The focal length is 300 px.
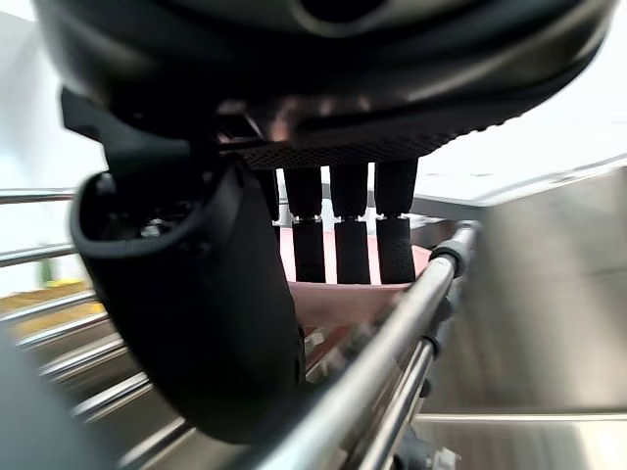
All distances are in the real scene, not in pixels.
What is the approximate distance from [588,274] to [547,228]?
47 mm

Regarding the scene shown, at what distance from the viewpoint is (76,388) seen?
102mm

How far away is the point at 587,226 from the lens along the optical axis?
0.783 feet

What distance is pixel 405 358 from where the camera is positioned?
8.4cm

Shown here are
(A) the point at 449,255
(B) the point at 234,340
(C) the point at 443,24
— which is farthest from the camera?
(A) the point at 449,255

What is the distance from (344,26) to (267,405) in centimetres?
7.8

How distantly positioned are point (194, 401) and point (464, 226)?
0.206 m

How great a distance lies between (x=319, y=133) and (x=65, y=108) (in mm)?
43

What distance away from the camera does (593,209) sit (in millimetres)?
238

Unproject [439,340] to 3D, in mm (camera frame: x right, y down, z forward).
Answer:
(41, 35, 102)

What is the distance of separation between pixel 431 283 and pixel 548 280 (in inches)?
8.16

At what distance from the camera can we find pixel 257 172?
0.097 metres

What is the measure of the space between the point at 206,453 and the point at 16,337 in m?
0.071

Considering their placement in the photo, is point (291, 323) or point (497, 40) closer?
point (497, 40)

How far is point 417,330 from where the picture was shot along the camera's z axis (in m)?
0.092

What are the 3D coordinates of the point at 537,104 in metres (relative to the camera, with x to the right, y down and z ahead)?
(0.039, -0.024, 0.053)

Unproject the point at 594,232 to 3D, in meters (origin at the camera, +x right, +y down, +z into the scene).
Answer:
(0.220, -0.006, 0.235)

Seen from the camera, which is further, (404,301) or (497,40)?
(404,301)

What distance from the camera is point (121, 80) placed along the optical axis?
44 millimetres

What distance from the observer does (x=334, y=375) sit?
2.77 inches

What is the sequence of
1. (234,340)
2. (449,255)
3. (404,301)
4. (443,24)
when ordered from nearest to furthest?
1. (443,24)
2. (234,340)
3. (404,301)
4. (449,255)

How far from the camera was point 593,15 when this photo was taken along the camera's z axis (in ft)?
0.134
